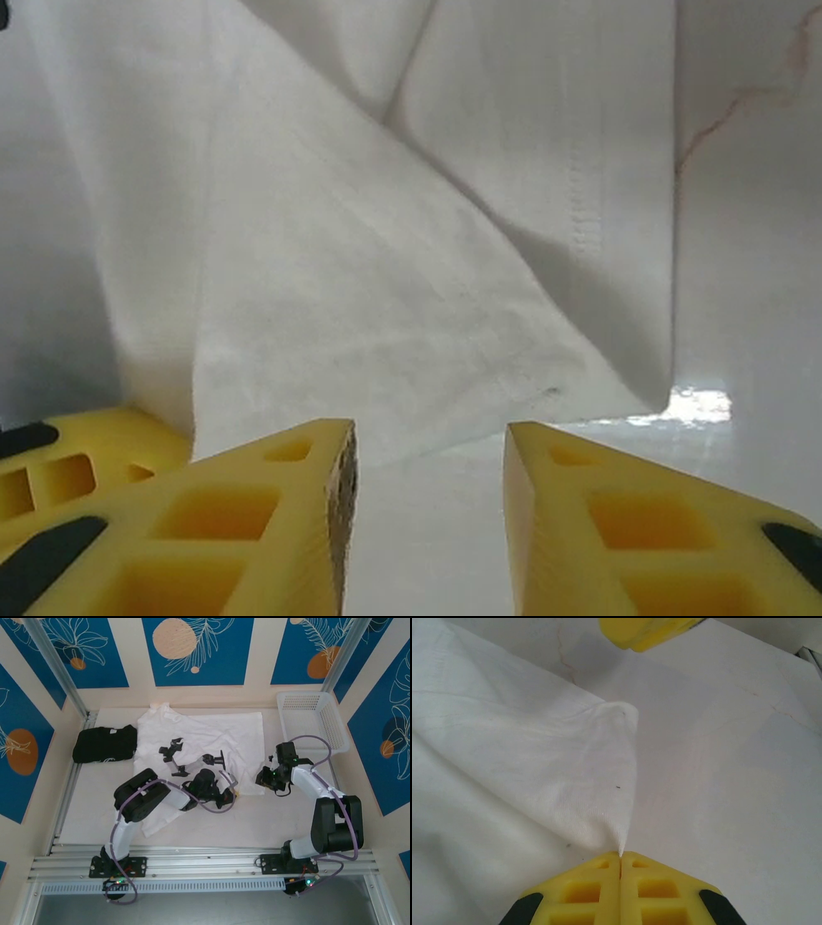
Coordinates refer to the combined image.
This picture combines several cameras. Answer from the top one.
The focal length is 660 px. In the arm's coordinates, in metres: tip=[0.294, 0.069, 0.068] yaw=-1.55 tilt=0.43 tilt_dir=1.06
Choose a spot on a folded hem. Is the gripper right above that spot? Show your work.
Folded hem: pixel (610, 153)
Spot straight below the gripper: (521, 316)
Error right in the image: about 0.016 m
Error up in the image: about 0.037 m
Image right, in the arm's axes = (cos(yaw), sin(yaw)) = (cos(-1.55), sin(-1.55)) = (0.021, -1.000)
Image up, in the arm's axes = (-sin(yaw), cos(yaw)) = (1.000, 0.021)
Move = error right * image right + error up * image up = 0.016 * (0.021, -1.000) + 0.037 * (1.000, 0.021) = (0.037, -0.015) m
New position = tip + move = (0.294, 0.069) + (0.037, -0.015) = (0.331, 0.054) m
Distance to move = sqrt(0.037^2 + (-0.015)^2) = 0.040 m
Lined up (within 0.02 m)? 0.040 >= 0.02, so no
